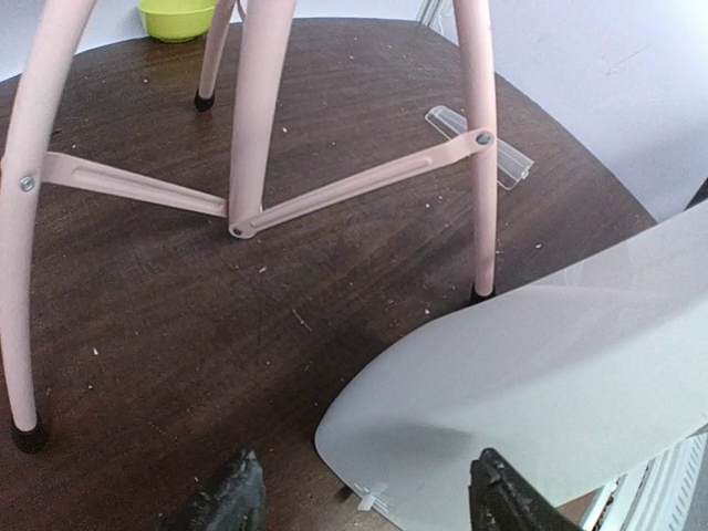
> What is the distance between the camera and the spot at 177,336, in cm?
roughly 20.0 cm
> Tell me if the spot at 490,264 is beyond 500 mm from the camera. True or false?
false
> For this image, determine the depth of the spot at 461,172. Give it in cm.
roughly 37.5 cm
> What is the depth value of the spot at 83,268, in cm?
roughly 19.9 cm
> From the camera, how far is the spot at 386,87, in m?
roughly 0.437 m
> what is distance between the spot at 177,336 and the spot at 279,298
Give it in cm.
roughly 6.9 cm
